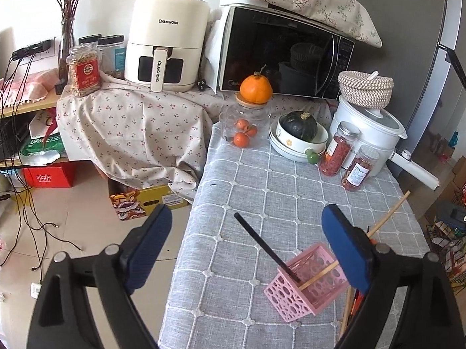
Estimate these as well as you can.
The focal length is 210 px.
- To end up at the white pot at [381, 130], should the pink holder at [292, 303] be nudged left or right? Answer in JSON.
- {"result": "right"}
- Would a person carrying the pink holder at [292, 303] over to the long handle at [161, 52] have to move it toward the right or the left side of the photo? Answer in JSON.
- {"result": "left"}
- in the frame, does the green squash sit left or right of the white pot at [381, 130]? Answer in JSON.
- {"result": "left"}
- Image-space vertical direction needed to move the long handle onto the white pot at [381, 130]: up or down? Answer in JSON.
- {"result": "down"}
